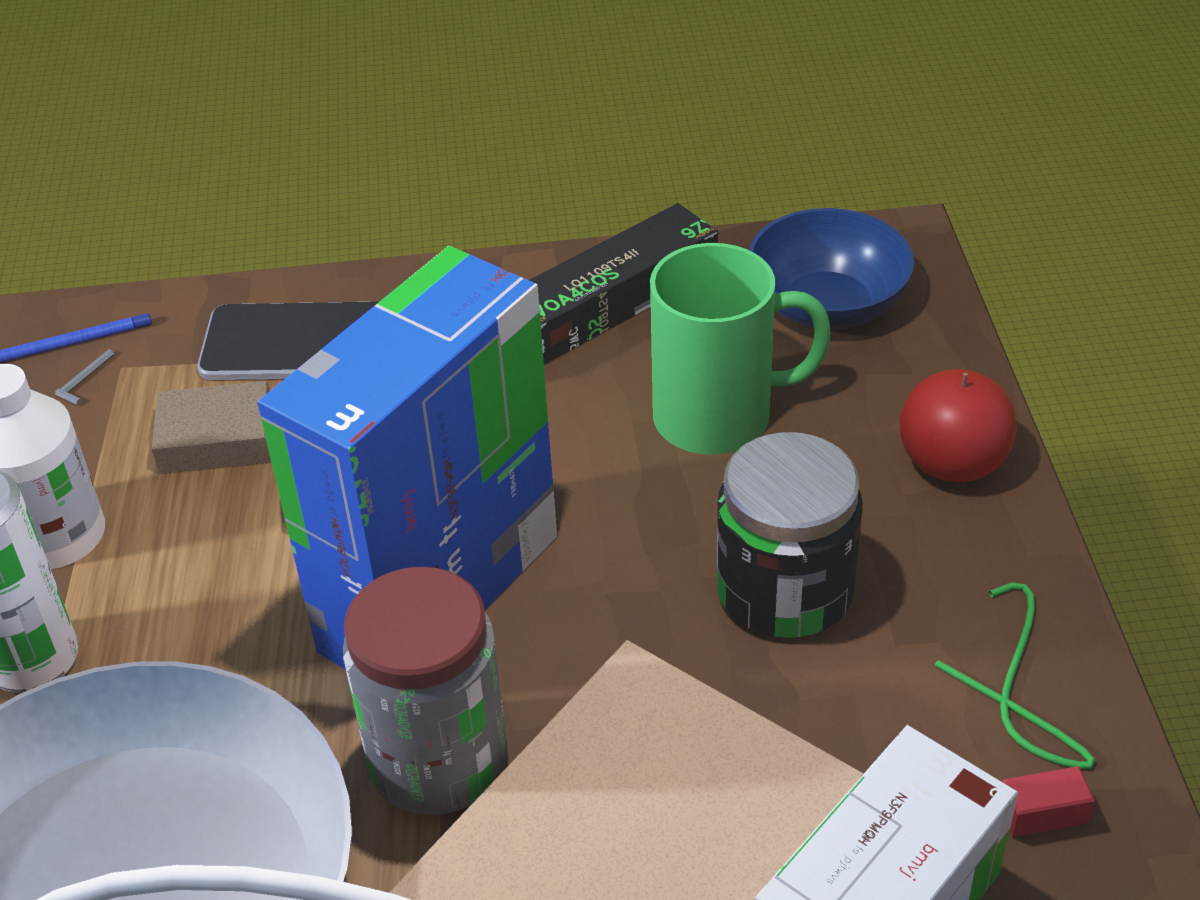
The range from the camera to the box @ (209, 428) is 110cm.
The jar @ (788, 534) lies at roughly 94cm from the camera.
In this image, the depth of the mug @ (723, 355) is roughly 105cm.
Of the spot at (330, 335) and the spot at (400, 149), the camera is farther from the spot at (400, 149).
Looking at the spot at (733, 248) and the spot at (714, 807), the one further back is the spot at (733, 248).
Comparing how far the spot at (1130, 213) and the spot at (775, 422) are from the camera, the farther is the spot at (1130, 213).
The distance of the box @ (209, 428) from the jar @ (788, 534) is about 39cm.
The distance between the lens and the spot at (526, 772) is 91cm.
